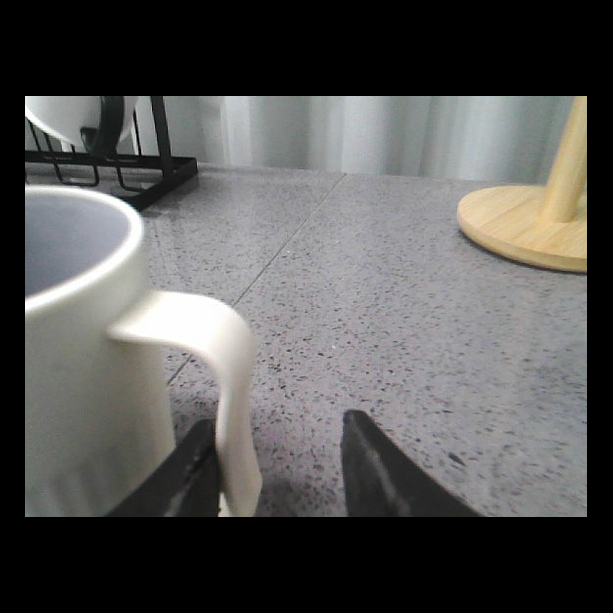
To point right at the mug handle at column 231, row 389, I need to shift 11 mm left and 23 mm up.
